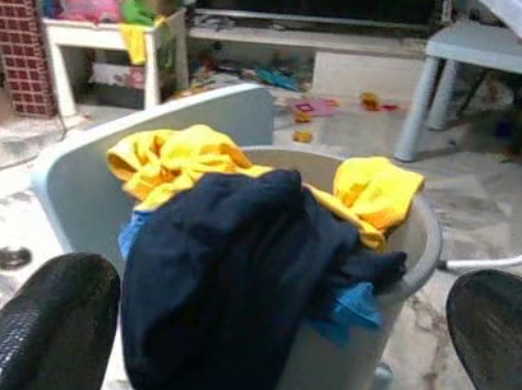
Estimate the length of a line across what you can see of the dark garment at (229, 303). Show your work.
Real size ≈ 14.6 cm
Edge pixels: (144, 226), (286, 356)
Size in the image = sqrt((286 - 144)^2 + (356 - 226)^2) = 193 px
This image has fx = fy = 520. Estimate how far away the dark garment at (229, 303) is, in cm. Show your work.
Depth = focal length * real size / size in the image = 520 * 14.6 / 193 = 39.3 cm
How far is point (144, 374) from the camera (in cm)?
36.8
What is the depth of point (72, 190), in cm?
54.5
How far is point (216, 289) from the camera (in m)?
0.375
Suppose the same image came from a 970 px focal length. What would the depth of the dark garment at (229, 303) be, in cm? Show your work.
Depth = focal length * real size / size in the image = 970 * 14.6 / 193 = 73.4 cm
